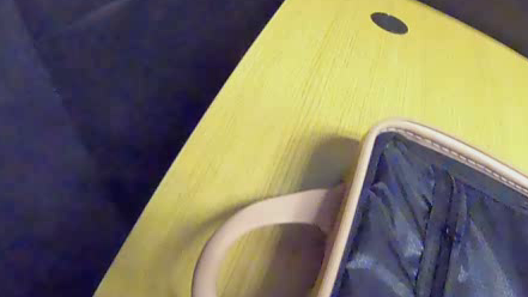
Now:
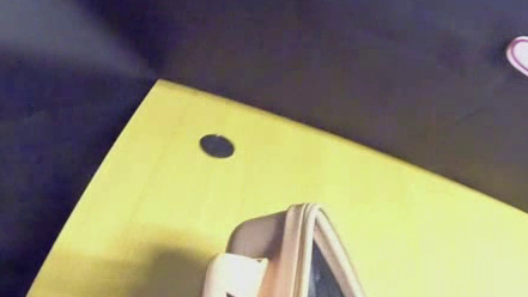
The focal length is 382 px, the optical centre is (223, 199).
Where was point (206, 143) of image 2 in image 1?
[377, 18]
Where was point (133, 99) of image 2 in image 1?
out of view
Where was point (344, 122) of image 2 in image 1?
[507, 28]
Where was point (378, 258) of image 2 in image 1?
out of view
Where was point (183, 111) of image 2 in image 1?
out of view
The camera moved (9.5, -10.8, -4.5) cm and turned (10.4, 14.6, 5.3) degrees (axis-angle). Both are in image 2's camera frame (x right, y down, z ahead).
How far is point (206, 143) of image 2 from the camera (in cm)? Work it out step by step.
In image 1: (377, 18)
Lens distortion: too large to triangulate
Depth by eye ≈ 60.8 cm
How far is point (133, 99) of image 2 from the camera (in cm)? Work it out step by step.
In image 1: out of view, so can't triangulate
Depth by eye ≈ 67.2 cm
